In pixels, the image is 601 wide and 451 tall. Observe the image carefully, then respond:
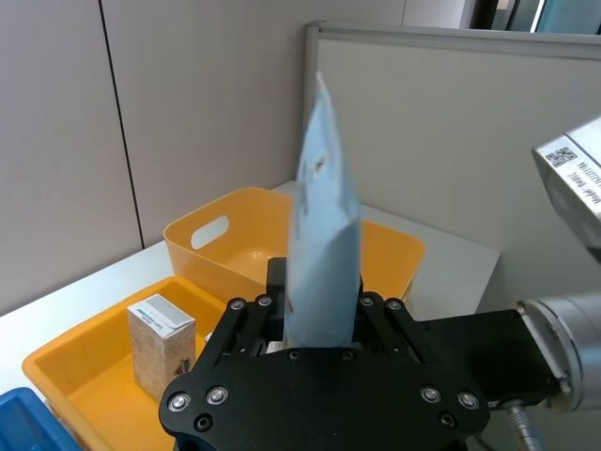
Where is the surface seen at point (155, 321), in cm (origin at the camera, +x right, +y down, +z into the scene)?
(-13.4, 8.9, 34.4)

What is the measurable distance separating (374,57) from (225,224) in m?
0.411

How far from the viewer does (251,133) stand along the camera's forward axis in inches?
27.79

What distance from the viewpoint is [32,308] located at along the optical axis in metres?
0.468

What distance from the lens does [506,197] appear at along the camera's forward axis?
62.5 cm

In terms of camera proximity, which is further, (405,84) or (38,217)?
(405,84)

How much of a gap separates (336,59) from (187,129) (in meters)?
0.324

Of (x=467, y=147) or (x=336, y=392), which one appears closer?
(x=336, y=392)

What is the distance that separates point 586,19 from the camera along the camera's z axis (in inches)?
46.63

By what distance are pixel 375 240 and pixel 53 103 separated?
16.60 inches

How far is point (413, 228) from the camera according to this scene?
72.6cm

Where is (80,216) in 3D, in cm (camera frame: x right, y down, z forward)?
(-28.8, -1.3, 48.4)

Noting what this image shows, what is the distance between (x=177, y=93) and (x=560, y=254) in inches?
26.02

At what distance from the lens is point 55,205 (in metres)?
0.450

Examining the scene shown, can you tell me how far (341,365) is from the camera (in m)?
0.118

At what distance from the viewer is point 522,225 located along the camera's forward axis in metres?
0.626

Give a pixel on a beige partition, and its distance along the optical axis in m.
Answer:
[451, 122], 0.630 m
